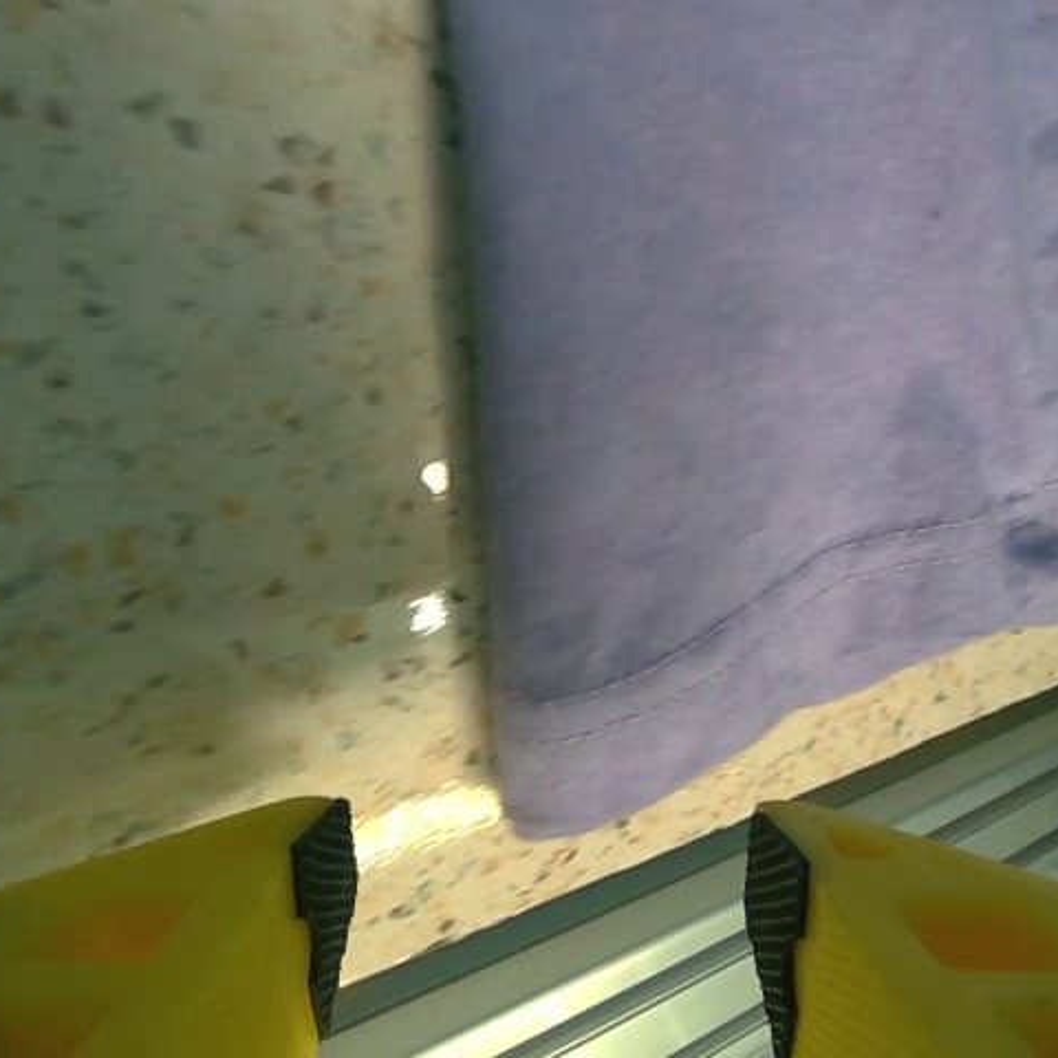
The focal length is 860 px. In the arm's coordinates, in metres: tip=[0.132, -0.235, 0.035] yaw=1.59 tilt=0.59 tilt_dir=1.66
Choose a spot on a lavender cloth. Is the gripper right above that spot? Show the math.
Lavender cloth: at (849, 397)
Going straight down, the gripper lands at: (435, 718)
Offset right in the picture ≈ 0.070 m
Offset up in the picture ≈ 0.034 m
Picture right, in the arm's axes = (cos(yaw), sin(yaw)) = (cos(1.59), sin(1.59)) = (-0.019, 1.000)
Picture up, in the arm's axes = (-sin(yaw), cos(yaw)) = (-1.000, -0.019)
Move = offset right * picture right + offset up * picture up = 0.070 * (-0.019, 1.000) + 0.034 * (-1.000, -0.019) = (-0.035, 0.069) m
Target = tip + move = (0.132, -0.235) + (-0.035, 0.069) = (0.097, -0.166) m
Distance to move = sqrt((-0.035)^2 + 0.069^2) = 0.077 m
Lined up (within 0.02 m)? 0.077 >= 0.02, so no
